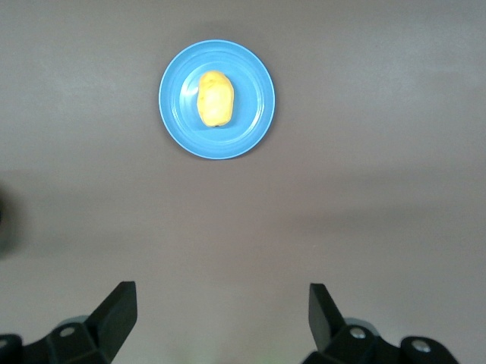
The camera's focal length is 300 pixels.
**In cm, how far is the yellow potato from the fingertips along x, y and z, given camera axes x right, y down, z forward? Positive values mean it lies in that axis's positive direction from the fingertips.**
[-3.4, -20.5, 30.7]

